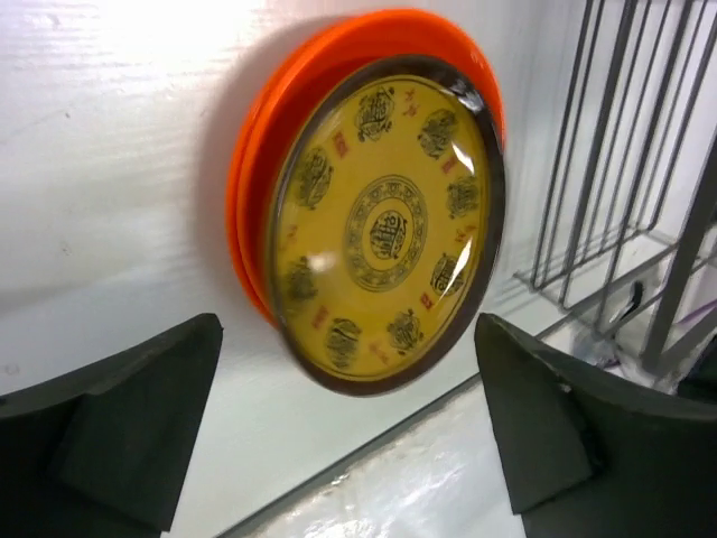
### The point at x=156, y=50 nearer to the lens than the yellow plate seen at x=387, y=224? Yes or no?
yes

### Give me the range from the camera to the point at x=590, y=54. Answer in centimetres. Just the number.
28.7

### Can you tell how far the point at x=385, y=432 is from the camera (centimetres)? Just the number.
30.5

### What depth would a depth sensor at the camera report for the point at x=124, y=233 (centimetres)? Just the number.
15.4

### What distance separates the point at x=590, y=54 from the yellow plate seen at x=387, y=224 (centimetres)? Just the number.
20.7

